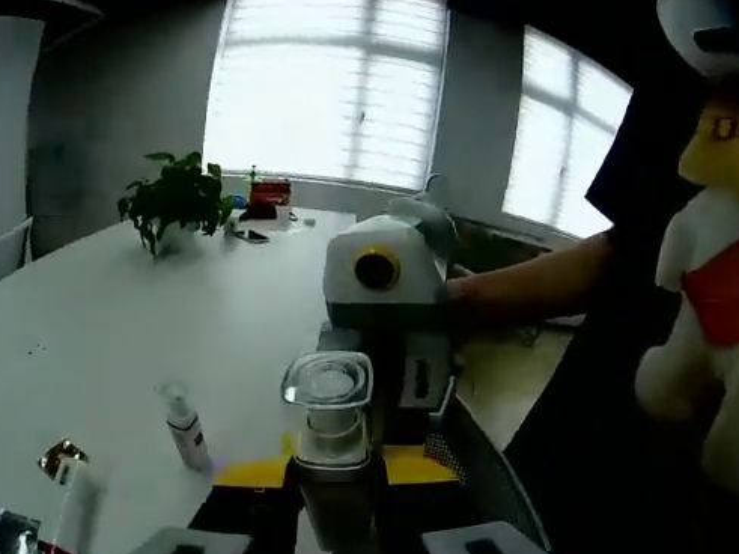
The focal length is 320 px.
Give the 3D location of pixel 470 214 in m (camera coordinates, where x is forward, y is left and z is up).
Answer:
(2.444, -0.813, 0.509)

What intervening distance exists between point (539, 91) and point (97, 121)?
3.931 m

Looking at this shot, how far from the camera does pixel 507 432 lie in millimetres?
1397

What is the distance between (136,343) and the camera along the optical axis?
46.4 cm

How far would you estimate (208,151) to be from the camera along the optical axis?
7.251 feet

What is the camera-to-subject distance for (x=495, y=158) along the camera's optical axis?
229.6cm

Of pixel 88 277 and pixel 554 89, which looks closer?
pixel 88 277

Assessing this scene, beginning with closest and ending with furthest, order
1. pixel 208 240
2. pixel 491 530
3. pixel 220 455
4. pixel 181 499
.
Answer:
pixel 491 530 < pixel 181 499 < pixel 220 455 < pixel 208 240

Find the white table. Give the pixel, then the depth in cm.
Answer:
(116, 325), 49.6 cm

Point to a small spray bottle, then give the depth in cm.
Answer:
[185, 428], 25.0 cm

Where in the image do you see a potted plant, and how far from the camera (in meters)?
(175, 202), 0.808 meters

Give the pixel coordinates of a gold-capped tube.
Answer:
(71, 506)

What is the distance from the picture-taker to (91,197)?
210.2 centimetres

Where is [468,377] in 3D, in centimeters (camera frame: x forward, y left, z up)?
(182.4, -62.2, -59.7)

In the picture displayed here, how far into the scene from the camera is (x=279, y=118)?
2.179 metres

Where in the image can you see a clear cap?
(328,386)

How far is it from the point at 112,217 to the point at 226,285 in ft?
8.317

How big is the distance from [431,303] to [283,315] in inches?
20.84

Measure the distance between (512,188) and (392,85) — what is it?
1260 mm

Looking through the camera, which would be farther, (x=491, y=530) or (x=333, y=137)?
(x=333, y=137)

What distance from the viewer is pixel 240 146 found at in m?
2.230

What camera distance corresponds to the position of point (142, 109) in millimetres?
1939
